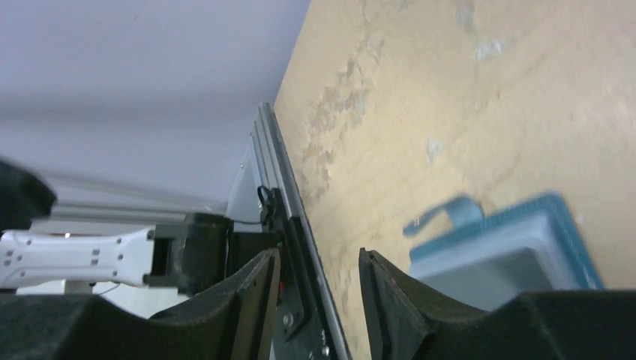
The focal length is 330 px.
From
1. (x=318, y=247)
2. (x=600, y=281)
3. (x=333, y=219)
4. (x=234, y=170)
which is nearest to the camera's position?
(x=600, y=281)

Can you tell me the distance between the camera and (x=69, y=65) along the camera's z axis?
46.7 cm

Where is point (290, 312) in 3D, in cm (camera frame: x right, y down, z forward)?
(-3.8, 14.9, 37.5)

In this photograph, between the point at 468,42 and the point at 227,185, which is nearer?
the point at 468,42

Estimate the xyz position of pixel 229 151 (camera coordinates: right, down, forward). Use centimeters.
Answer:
(-18.9, -6.4, 65.0)

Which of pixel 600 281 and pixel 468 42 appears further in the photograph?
pixel 468 42

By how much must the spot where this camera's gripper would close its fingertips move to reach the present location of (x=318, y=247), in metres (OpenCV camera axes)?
(-0.004, 0.035, 0.214)

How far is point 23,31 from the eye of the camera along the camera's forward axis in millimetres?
425

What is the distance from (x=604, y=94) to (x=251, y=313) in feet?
0.554

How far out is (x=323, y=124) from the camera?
38.2cm

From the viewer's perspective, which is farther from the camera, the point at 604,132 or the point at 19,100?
the point at 19,100

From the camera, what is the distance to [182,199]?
712 mm

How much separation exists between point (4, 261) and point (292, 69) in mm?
418

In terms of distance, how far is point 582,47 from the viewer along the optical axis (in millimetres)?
150

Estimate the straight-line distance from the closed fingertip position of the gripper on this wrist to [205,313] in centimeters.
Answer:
8.1

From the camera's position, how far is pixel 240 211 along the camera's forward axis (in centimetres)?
66.2

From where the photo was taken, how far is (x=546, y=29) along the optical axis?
165 millimetres

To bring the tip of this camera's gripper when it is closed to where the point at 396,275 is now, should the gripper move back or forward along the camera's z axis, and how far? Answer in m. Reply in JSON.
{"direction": "back", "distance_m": 0.045}

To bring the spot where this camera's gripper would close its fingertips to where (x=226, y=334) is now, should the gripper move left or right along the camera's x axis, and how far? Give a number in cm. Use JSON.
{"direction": "left", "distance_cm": 1.9}

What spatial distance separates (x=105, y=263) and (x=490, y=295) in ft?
1.206

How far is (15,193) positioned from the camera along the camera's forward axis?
9.9 cm

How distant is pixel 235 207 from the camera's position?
69.9 centimetres

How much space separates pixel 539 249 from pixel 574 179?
3.6cm

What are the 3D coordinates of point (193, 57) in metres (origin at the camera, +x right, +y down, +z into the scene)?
(-0.202, -0.196, 0.501)

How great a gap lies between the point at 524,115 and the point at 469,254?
3.14 inches

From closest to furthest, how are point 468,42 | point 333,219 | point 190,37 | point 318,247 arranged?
point 468,42 → point 333,219 → point 318,247 → point 190,37

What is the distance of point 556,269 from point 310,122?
317 millimetres
